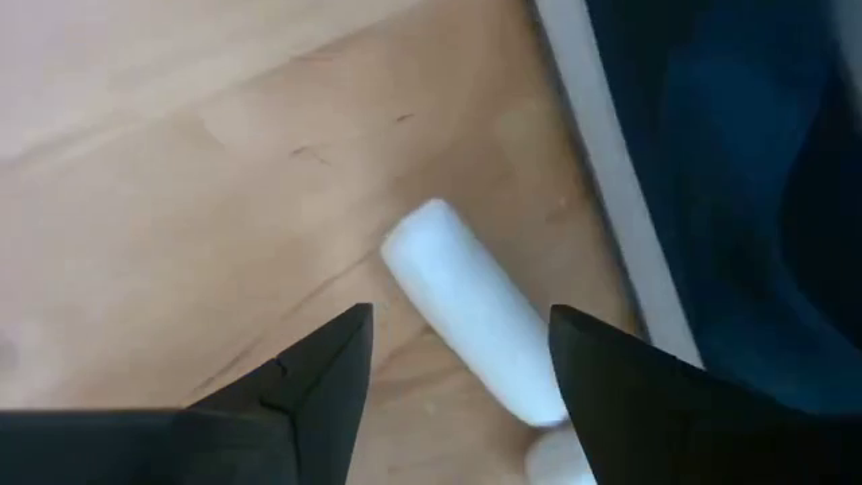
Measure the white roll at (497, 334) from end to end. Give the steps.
Actual size ≈ 8.4 cm
Endpoints: (402, 219), (565, 417)
Size in pixels = √((565 − 402)² + (417 − 219)²) = 256 px
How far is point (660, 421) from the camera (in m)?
0.065
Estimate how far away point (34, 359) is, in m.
0.104
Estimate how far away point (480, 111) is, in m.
0.156
